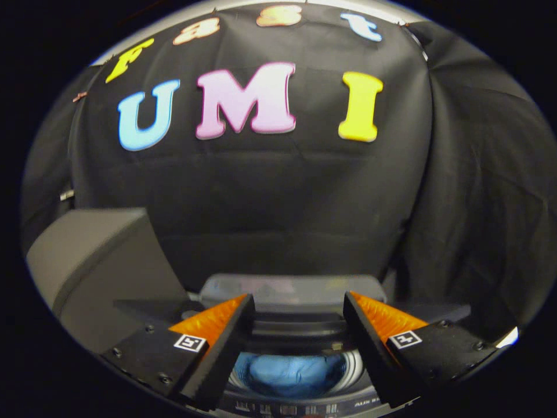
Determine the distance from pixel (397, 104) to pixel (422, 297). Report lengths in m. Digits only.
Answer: 1.020
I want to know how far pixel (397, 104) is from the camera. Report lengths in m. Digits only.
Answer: 0.520
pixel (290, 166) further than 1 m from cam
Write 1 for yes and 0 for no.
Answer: 0
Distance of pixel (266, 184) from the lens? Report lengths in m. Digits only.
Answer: 0.681
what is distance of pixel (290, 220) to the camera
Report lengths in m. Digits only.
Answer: 0.745
